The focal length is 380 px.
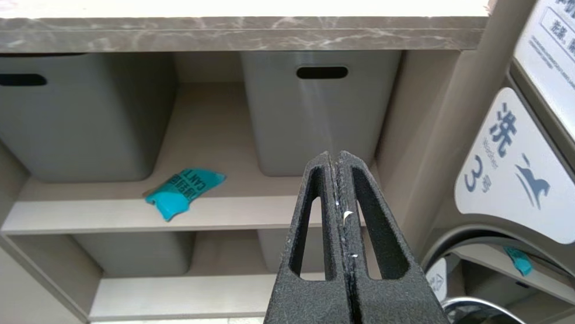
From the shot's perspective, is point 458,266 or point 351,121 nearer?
point 458,266

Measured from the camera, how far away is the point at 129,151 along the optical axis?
0.70 metres

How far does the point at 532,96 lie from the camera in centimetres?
29.4

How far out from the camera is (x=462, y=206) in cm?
40.7

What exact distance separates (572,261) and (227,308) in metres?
0.88

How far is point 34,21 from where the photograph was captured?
1.197ft

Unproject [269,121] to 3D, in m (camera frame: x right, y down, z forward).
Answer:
(-0.030, -0.069, 0.662)

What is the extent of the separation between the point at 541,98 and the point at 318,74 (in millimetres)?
352

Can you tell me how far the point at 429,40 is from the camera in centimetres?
38.7

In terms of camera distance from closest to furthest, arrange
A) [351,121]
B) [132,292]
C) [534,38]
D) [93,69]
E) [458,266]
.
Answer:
[534,38], [458,266], [93,69], [351,121], [132,292]

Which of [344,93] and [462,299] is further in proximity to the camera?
[344,93]

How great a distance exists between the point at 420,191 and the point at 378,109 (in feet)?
0.54

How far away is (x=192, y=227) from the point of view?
0.71 m

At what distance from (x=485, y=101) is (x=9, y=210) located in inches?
31.77

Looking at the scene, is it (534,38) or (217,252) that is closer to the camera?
(534,38)

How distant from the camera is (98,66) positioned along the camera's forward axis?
572 mm

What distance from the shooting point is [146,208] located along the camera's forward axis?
73.0cm

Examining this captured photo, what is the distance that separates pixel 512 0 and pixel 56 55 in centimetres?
57.1

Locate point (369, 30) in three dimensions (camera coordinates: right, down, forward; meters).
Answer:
(0.082, -0.131, 0.378)

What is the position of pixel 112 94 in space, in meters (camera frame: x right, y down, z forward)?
(-0.275, -0.106, 0.613)

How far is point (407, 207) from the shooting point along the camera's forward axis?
603 millimetres

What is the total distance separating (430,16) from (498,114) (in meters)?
0.12

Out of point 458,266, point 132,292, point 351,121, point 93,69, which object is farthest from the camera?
point 132,292
